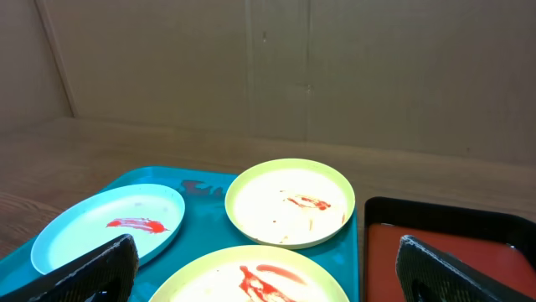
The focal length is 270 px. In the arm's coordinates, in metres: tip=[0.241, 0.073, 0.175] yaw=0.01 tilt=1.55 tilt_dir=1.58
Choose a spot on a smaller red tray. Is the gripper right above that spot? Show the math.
Smaller red tray: pixel (453, 243)
Spot straight below the gripper: below the picture
Offset right in the picture ≈ 0.222 m
Offset up in the picture ≈ 0.181 m
Picture right, in the arm's axes = (cos(yaw), sin(yaw)) = (cos(0.01), sin(0.01)) = (1.000, 0.010)
Picture up, in the arm's axes = (-sin(yaw), cos(yaw)) = (-0.010, 1.000)
Move = offset right · picture right + offset up · picture up = 0.222 · (1.000, 0.010) + 0.181 · (-0.010, 1.000) = (0.220, 0.183) m
New position = tip + move = (0.241, 0.073) + (0.220, 0.183) = (0.461, 0.256) m
Length of the move = √(0.220² + 0.183²) = 0.286 m
Lined up (within 0.02 m)? 0.286 ≥ 0.02, so no
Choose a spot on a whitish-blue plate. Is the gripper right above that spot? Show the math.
Whitish-blue plate: pixel (109, 226)
Spot straight below the gripper: below the picture
Offset right in the picture ≈ -0.237 m
Offset up in the picture ≈ 0.233 m
Picture right, in the arm's axes = (cos(yaw), sin(yaw)) = (cos(0.01), sin(0.01)) = (1.000, 0.010)
Picture up, in the arm's axes = (-sin(yaw), cos(yaw)) = (-0.010, 1.000)
Move = offset right · picture right + offset up · picture up = -0.237 · (1.000, 0.010) + 0.233 · (-0.010, 1.000) = (-0.239, 0.231) m
New position = tip + move = (0.241, 0.073) + (-0.239, 0.231) = (0.002, 0.304) m
Length of the move = √((-0.239)² + 0.231²) = 0.332 m
Lined up (within 0.02 m)? 0.332 ≥ 0.02, so no
